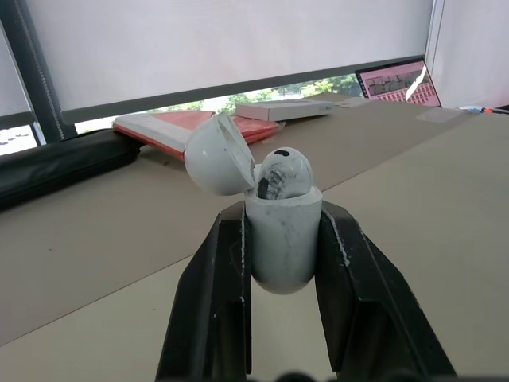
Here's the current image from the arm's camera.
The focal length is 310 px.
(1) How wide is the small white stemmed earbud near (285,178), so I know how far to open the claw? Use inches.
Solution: ~0.5 in
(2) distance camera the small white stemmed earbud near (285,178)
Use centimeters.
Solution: ~7.8 cm
